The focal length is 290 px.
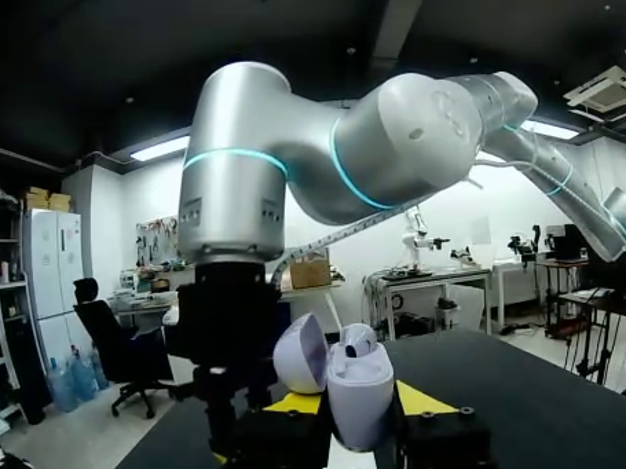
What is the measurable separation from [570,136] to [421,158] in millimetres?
4660

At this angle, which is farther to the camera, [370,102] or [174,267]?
[174,267]

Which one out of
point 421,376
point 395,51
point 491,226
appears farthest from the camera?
point 491,226

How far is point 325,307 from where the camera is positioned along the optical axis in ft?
10.031

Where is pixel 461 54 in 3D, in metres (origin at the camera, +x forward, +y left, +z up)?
(2.617, -1.584, 2.214)

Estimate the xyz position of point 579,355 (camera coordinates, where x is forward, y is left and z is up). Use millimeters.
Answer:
(1380, -2037, -882)

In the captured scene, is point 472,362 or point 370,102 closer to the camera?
point 370,102

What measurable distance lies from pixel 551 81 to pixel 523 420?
14.665ft

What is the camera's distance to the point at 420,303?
302.1 centimetres

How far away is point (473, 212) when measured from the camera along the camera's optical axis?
307.9 cm

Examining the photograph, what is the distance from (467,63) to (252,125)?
3.732 metres

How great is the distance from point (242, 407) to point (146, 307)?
2.670 meters

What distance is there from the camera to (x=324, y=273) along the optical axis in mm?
2486

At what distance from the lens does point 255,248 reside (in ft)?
0.707

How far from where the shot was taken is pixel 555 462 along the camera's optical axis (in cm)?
14.0

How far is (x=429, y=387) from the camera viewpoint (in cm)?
39.5

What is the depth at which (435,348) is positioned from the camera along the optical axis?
565 millimetres

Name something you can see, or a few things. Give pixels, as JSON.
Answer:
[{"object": "lavender earbud case", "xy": [359, 394]}]
